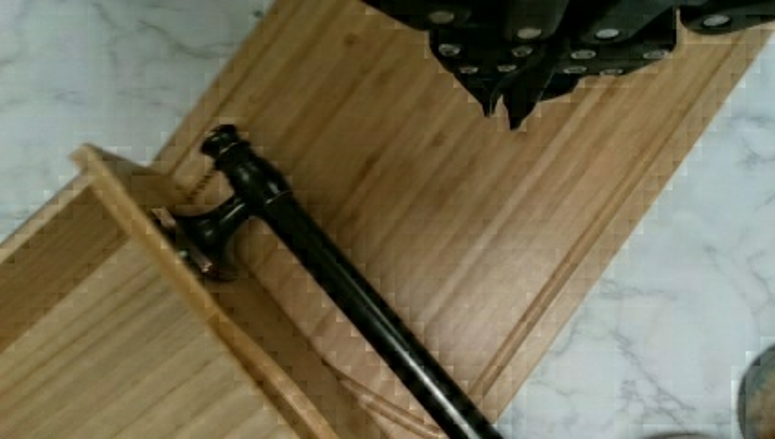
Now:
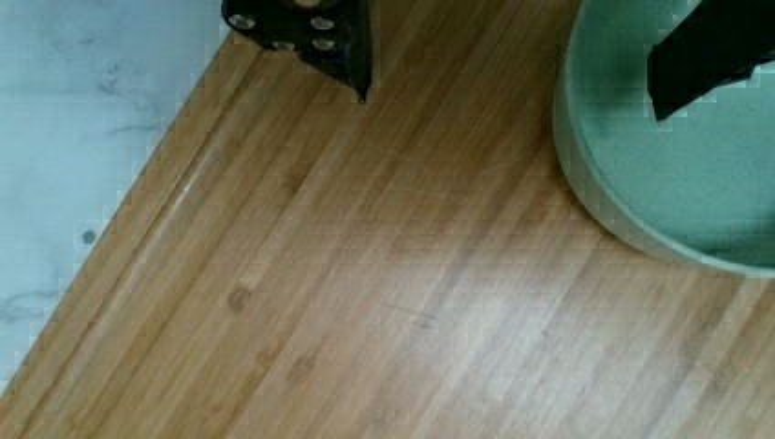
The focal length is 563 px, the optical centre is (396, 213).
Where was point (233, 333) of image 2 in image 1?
[346, 57]
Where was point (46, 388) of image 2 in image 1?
[236, 85]
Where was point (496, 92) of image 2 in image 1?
out of view
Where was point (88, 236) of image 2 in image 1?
[258, 14]
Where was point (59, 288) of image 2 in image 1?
[238, 41]
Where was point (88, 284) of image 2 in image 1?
[264, 29]
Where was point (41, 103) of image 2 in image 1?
out of view
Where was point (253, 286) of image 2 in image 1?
[358, 32]
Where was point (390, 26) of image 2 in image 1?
out of view
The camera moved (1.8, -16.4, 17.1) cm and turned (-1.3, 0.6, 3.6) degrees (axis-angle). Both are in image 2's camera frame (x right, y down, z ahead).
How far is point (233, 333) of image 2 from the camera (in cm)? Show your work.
In image 1: (346, 57)
Lens distortion: small
Without the rotation = (346, 57) rotated by (1.3, -0.6, -3.6) degrees = (330, 47)
Parallax in y = 47 - 333 = -286 px
Pixels from centre = 47 - 213 = -166 px
Depth = (focal length × move down - pixels from centre × move ahead) / parallax = (563 × (-16.4) - (-166) × 17.1) / (-286) = (-9233.2 - (-2838.6)) / (-286) = -6394.6 / (-286) = 22.4 cm
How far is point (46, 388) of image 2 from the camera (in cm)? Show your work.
In image 1: (236, 85)
Lens distortion: small
Without the rotation = (236, 85) rotated by (1.3, -0.6, -3.6) degrees = (221, 82)
Parallax in y = 82 - 388 = -306 px
Pixels from centre = 82 - 213 = -131 px
Depth = (focal length × move down - pixels from centre × move ahead) / parallax = (563 × (-16.4) - (-131) × 17.1) / (-306) = (-9233.2 - (-2240.1)) / (-306) = -6993.1 / (-306) = 22.9 cm
